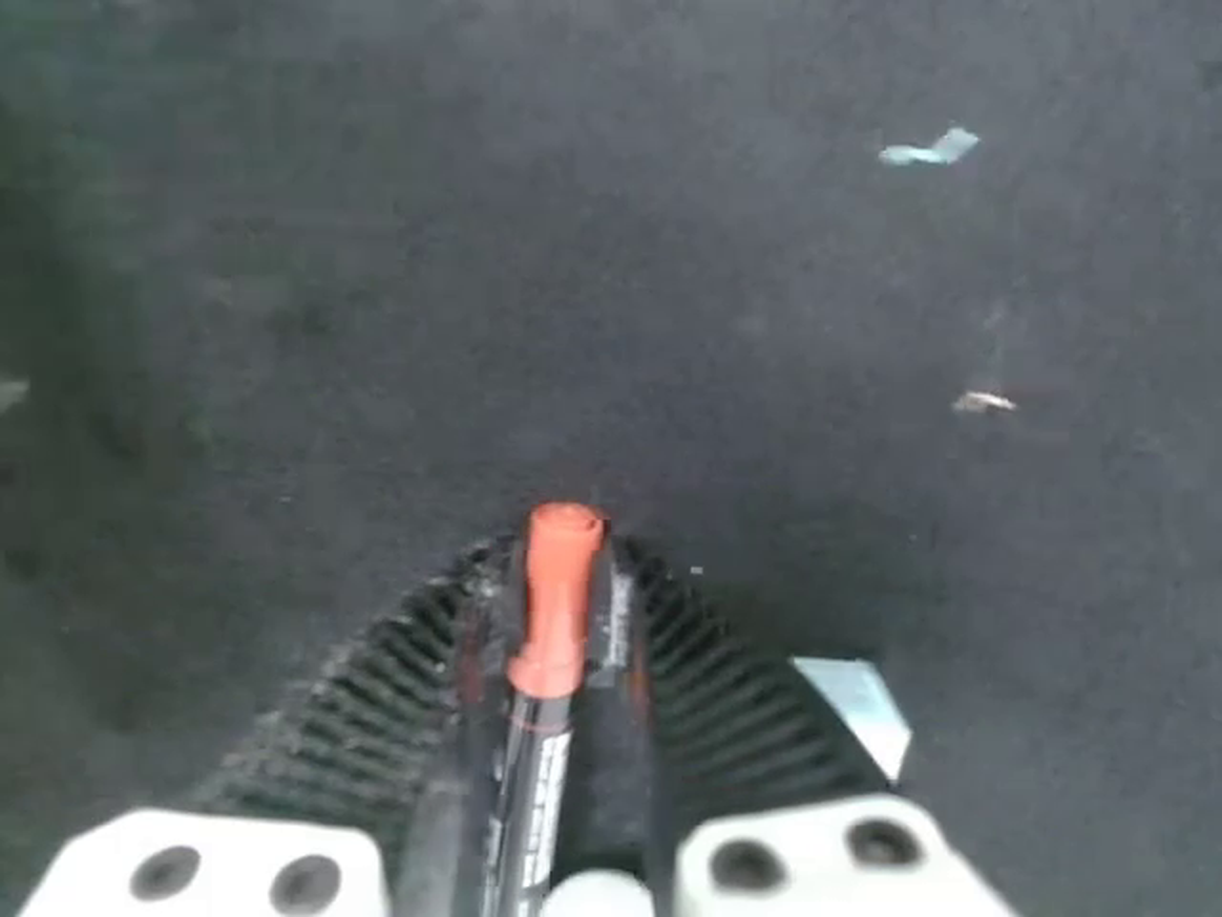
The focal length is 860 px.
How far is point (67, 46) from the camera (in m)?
0.100
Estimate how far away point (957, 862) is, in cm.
7.5
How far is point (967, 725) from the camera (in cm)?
13.2
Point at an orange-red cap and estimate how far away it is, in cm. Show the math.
Position in the image: (552, 604)
Edges: (542, 699), (570, 502)
Apparent size = √((570 - 542)² + (699 - 502)²) = 199 px
Actual size ≈ 2.9 cm
Depth = focal length × actual size / apparent size = 860 × 2.9 / 199 = 12.5 cm
